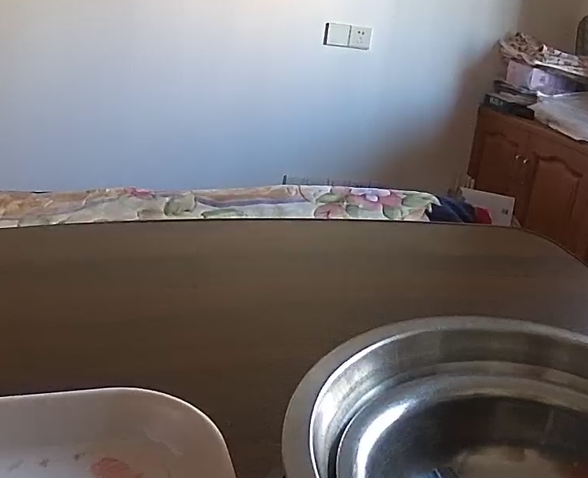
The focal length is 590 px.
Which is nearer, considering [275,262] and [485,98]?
[275,262]

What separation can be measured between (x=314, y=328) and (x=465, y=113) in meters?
2.144

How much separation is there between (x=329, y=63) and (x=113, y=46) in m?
0.791

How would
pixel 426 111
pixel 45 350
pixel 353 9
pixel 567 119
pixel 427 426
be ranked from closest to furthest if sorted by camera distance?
pixel 427 426
pixel 45 350
pixel 567 119
pixel 353 9
pixel 426 111

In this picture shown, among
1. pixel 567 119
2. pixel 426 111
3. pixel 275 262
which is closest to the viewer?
pixel 275 262

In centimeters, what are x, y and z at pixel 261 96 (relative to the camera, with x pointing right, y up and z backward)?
(-12.9, 53.1, -212.5)

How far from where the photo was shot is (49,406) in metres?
0.202

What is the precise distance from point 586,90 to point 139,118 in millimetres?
1670

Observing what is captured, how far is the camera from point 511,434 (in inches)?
7.72

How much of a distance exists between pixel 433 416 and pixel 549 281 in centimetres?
30.0

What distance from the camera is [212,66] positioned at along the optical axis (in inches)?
80.85

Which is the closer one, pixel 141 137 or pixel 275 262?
pixel 275 262

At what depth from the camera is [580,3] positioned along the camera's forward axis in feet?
7.110

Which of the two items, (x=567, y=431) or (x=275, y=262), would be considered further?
(x=275, y=262)

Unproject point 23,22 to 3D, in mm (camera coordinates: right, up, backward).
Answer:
(-978, 809, -1839)

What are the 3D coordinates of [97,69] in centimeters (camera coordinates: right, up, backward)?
(-70.9, 62.6, -196.5)

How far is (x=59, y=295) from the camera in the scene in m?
0.350

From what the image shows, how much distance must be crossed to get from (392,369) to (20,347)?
0.208m

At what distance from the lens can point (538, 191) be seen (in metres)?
1.887

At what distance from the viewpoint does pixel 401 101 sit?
2228 mm

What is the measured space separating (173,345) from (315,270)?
0.138m

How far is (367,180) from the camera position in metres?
2.320

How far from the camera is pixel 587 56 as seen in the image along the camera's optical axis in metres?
1.990
